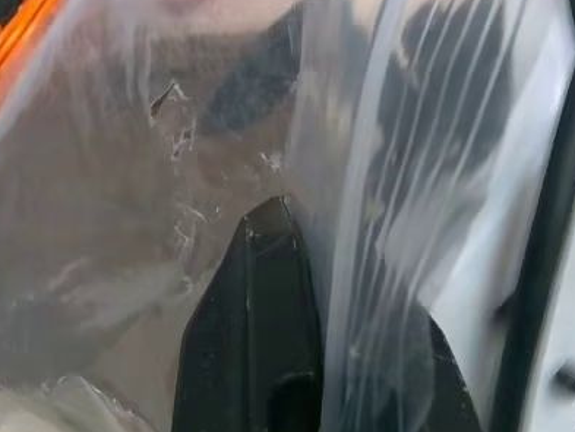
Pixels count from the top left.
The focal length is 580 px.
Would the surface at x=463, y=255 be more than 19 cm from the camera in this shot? no
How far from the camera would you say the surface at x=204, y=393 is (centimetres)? 6.2 cm
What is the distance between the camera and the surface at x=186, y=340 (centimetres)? 6.8 cm
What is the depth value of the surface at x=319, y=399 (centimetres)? 6.6 cm
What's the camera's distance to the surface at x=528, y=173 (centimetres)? 9.0 cm
